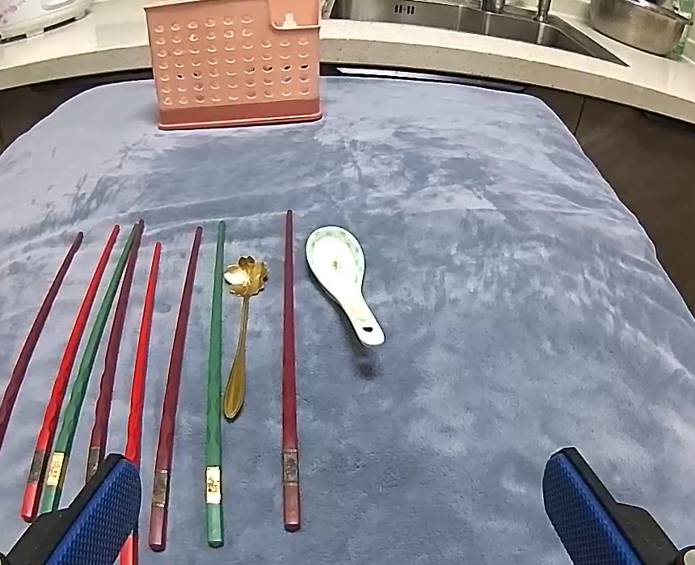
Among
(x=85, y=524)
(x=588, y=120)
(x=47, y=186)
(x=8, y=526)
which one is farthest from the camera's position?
(x=588, y=120)

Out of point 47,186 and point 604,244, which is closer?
point 604,244

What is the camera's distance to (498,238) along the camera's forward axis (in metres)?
0.366

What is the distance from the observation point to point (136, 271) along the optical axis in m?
0.329

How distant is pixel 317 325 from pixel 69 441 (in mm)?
159

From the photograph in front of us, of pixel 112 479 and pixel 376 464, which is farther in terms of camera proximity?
pixel 376 464

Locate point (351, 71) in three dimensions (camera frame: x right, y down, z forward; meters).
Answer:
(0.007, -0.305, 0.678)

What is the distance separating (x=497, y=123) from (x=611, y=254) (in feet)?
0.793

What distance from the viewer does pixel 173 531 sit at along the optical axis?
19.9 centimetres

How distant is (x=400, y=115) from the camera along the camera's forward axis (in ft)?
1.768

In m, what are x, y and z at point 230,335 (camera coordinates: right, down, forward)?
(-0.069, 0.031, 0.291)

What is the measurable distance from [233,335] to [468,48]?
1.896 ft

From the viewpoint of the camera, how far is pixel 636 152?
0.750 metres

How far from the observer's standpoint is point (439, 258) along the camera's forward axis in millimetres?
347

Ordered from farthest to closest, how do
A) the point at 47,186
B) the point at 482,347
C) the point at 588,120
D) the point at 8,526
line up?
the point at 588,120, the point at 47,186, the point at 482,347, the point at 8,526

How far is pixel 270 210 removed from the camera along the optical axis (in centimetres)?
38.4

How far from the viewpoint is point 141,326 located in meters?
0.290

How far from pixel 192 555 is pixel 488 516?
5.38 inches

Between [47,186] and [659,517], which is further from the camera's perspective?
[47,186]

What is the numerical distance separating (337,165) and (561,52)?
21.50 inches

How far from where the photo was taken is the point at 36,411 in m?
0.240

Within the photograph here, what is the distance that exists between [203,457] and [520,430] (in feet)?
0.538

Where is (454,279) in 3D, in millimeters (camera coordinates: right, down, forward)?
(72, -3, 331)
